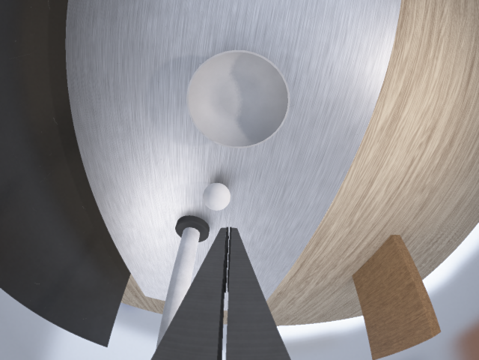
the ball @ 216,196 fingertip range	27 cm
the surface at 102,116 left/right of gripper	left
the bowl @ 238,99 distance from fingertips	26 cm
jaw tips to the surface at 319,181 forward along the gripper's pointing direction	26 cm
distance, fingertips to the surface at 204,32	30 cm
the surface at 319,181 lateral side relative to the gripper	right
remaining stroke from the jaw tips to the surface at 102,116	27 cm
